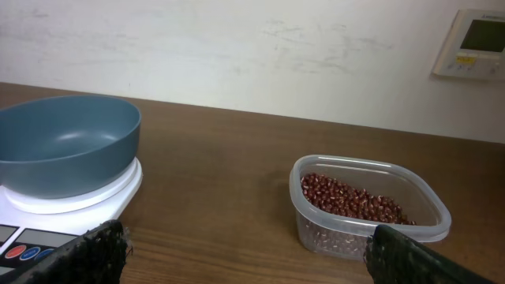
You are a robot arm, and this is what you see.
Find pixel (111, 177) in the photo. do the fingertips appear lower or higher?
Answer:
lower
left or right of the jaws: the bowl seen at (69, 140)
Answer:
left
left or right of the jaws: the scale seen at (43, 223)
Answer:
left
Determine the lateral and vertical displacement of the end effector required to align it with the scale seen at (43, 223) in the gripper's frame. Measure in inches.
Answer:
8.6 to the left, 4.7 down
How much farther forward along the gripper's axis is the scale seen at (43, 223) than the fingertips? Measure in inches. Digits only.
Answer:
5.3
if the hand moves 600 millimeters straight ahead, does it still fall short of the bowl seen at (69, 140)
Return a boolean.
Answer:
false
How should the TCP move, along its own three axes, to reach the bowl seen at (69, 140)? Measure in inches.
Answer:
10.2 to the left, 3.1 down, 10.1 forward
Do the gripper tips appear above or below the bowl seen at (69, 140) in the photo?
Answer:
below
